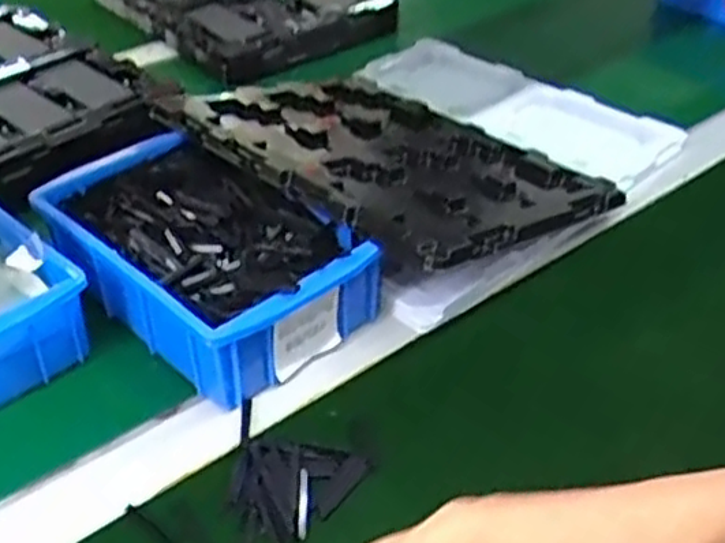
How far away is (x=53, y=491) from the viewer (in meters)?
0.42

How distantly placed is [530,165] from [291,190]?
205mm

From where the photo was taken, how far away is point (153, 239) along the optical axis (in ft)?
1.63

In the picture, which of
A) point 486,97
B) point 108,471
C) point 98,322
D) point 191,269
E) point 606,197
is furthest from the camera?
point 486,97

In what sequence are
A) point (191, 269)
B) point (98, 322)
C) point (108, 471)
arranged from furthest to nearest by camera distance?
point (98, 322) > point (191, 269) > point (108, 471)

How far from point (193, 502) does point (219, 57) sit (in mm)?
515

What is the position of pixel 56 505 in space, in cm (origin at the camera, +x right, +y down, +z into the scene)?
(-15.1, 11.6, 41.3)

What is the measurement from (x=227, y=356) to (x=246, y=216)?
4.77 inches

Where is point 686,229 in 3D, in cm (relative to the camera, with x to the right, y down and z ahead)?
(23.3, -3.0, 61.8)

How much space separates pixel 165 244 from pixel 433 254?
158 mm

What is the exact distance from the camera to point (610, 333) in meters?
0.55

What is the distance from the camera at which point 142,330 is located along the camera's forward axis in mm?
496

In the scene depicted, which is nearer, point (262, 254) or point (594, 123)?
point (262, 254)

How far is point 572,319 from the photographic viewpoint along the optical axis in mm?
559

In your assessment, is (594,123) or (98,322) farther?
(594,123)

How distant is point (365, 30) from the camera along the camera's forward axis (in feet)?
2.82

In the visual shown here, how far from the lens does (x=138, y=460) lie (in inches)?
17.41

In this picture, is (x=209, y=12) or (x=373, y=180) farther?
(x=209, y=12)

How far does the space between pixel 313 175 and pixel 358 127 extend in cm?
14.4

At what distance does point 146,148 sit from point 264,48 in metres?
0.31

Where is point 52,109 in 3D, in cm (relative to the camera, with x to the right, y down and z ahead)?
(-25.9, -13.5, 69.7)

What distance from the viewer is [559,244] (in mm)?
614

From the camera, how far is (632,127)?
0.72 m
